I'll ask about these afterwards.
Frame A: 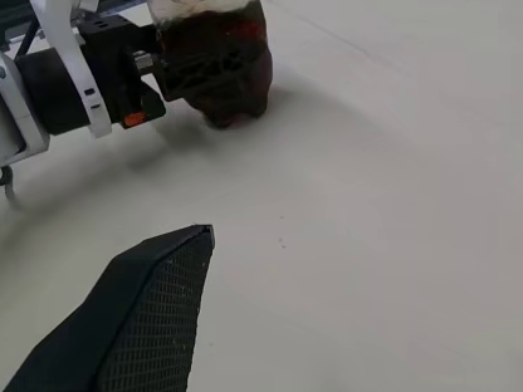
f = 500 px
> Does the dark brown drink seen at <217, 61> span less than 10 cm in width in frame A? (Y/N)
Y.
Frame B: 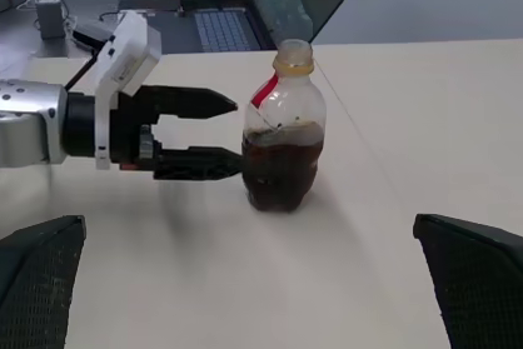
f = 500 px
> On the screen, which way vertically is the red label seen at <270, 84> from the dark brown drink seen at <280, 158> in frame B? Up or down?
Up.
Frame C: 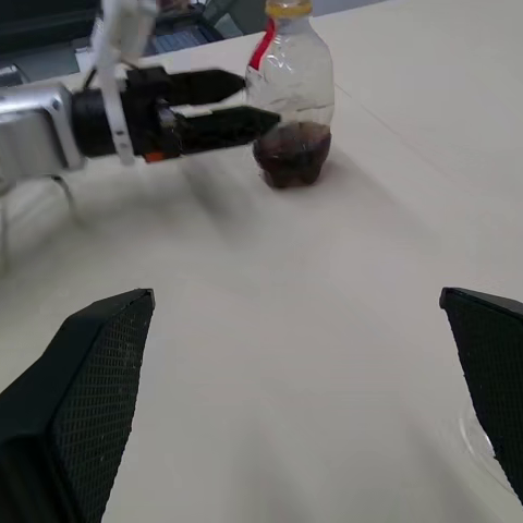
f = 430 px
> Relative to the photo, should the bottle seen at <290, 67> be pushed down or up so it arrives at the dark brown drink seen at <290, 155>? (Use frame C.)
Down.
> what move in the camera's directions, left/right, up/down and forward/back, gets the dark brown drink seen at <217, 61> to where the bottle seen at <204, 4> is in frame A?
Left: 0.5 cm, up: 3.0 cm, back: 1.7 cm.
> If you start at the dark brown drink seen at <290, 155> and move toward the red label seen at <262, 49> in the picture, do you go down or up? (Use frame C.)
Up.
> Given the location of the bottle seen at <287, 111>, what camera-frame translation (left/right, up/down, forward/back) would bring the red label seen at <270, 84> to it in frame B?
Right: 1.2 cm, down: 2.3 cm, back: 0.6 cm.
